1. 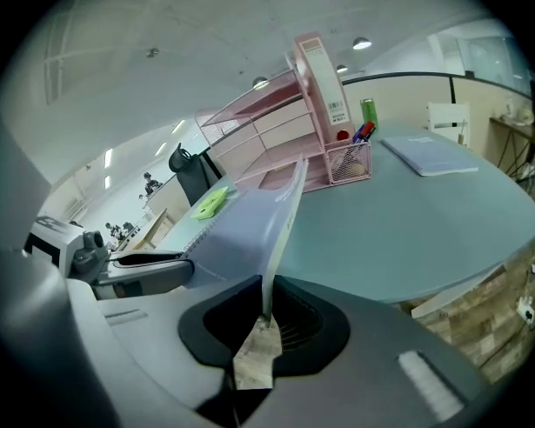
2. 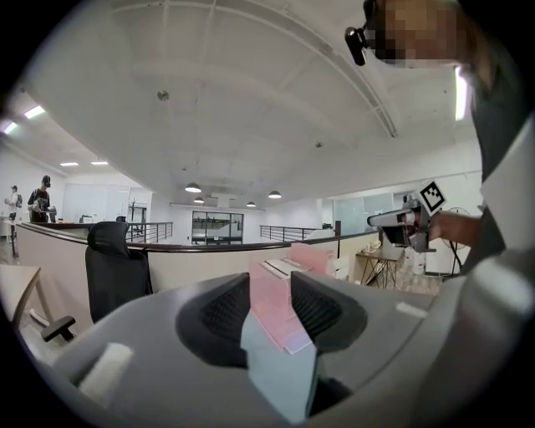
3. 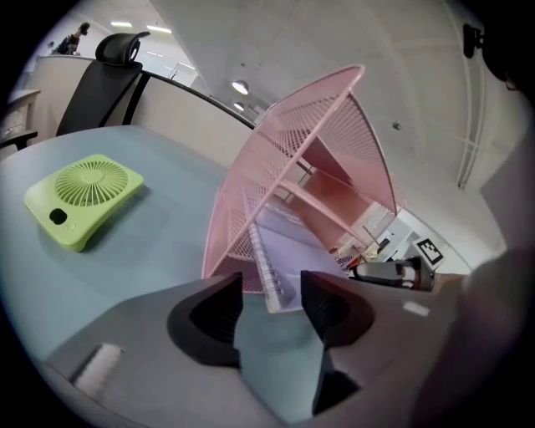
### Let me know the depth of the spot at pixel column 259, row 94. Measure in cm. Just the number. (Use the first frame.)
22

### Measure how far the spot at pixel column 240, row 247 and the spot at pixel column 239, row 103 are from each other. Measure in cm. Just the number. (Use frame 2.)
293

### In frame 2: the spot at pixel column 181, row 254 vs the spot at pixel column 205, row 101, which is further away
spot at pixel column 205, row 101

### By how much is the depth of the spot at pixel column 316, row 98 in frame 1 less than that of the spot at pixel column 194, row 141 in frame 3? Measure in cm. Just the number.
29

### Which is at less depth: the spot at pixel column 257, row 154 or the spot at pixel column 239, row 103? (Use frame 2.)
spot at pixel column 239, row 103

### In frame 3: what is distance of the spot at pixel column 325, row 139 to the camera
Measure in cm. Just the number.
16

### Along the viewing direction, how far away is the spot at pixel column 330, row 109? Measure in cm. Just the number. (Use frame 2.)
212

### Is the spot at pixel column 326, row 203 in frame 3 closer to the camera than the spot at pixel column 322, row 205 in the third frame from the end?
No.

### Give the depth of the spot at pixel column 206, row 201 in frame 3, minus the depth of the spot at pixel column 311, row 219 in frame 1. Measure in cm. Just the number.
5

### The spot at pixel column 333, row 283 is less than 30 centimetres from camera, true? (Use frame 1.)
Yes.

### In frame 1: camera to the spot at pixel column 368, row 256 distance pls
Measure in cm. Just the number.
14

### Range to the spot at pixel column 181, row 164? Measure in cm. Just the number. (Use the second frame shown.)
397

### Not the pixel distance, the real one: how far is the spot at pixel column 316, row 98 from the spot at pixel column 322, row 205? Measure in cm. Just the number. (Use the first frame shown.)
23

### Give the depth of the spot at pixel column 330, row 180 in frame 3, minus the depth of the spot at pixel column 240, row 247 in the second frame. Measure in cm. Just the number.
-53

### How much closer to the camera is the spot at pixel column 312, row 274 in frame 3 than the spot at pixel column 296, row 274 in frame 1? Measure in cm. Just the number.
10

